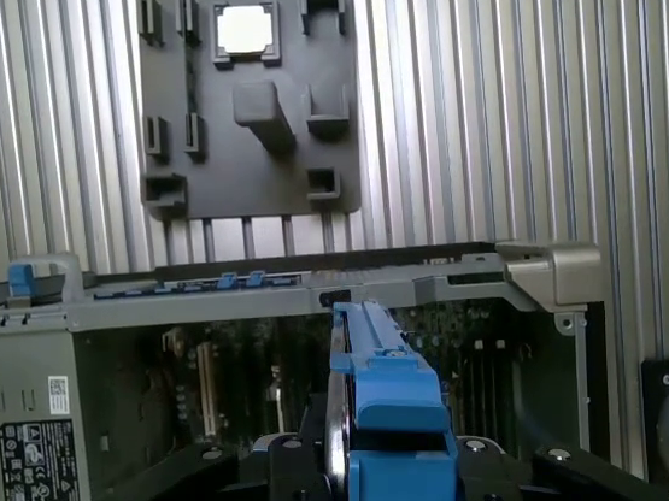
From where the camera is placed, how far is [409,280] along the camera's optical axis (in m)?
0.305

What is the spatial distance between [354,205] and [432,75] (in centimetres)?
14.6

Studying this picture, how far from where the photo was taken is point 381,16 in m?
0.465

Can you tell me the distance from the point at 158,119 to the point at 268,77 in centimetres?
10.9

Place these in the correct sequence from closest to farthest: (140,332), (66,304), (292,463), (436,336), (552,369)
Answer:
(292,463) < (66,304) < (552,369) < (140,332) < (436,336)

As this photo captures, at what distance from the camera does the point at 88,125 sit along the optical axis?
0.461 m

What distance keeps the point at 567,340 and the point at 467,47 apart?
294mm

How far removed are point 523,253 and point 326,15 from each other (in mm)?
289

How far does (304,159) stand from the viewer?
458 mm

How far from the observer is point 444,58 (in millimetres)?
464

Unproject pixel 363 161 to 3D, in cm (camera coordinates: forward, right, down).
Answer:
(46.3, 2.8, -8.5)

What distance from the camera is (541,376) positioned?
0.386 meters

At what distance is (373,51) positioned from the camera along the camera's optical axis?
18.27 inches

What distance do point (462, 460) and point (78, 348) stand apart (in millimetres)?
284

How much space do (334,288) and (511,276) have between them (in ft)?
0.374

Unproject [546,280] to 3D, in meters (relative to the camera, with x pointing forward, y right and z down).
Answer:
(0.304, 0.135, 0.019)

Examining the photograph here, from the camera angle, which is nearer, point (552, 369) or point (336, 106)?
point (552, 369)

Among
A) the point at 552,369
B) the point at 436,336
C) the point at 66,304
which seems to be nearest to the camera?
the point at 66,304

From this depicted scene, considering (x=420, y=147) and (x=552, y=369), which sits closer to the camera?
(x=552, y=369)

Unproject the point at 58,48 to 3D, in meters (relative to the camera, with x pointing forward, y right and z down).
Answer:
(0.463, -0.267, -0.196)

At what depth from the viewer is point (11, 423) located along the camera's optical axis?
304mm

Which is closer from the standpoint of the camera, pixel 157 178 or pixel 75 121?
pixel 157 178

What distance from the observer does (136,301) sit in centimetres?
29.8
